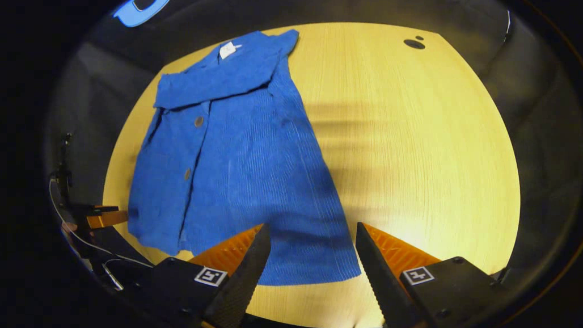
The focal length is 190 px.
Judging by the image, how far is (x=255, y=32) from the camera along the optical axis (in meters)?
0.425

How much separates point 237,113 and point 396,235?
31.2 centimetres

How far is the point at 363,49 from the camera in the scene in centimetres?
29.8

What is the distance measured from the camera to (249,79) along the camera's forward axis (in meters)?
0.319

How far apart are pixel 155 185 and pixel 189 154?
110mm

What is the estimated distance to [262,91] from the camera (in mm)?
297

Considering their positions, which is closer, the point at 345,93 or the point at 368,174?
the point at 368,174

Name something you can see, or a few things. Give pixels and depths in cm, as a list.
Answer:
- worktop (414,139): 20.8 cm

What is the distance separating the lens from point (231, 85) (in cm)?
31.9

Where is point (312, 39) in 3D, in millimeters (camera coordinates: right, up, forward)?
(43, 355, 353)

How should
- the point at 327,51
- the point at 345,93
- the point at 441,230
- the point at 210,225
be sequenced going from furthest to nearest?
the point at 327,51 → the point at 345,93 → the point at 210,225 → the point at 441,230

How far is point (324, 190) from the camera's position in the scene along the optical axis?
0.211 m

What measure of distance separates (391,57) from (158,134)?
1.743 feet

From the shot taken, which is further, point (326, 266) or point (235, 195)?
point (235, 195)

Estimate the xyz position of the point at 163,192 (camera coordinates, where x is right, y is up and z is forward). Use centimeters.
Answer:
(-23.8, -5.9, 27.0)

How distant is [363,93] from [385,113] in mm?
56

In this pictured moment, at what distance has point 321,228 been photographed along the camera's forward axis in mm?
195

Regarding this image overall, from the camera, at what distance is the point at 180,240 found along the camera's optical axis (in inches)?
9.24
